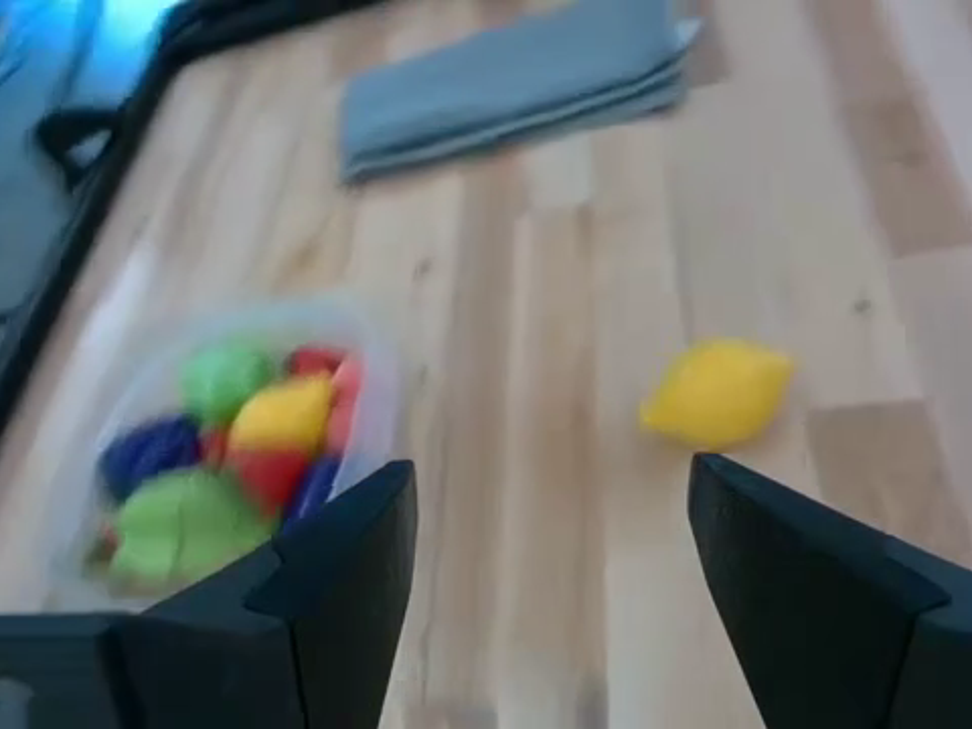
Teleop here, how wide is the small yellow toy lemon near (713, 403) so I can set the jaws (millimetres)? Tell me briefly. Measured across, the small yellow toy lemon near (713, 403) comes to 46 millimeters.
